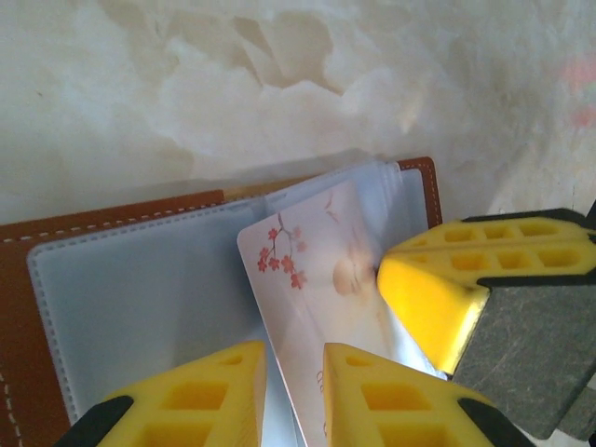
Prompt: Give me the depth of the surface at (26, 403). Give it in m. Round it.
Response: 0.08 m

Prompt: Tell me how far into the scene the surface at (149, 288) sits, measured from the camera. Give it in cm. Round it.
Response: 9 cm

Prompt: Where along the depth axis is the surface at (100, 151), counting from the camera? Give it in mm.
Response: 88 mm

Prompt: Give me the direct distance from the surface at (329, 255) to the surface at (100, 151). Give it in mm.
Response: 72 mm

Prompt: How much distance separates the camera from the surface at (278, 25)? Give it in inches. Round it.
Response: 5 in

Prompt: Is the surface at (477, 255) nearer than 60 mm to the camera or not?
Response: no

